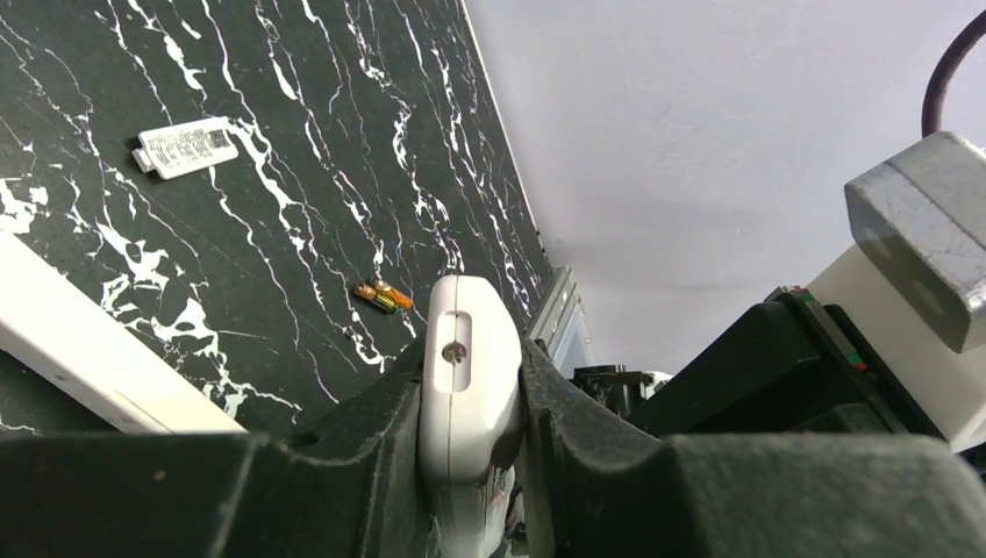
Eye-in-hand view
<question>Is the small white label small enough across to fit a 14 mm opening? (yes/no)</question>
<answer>No.</answer>
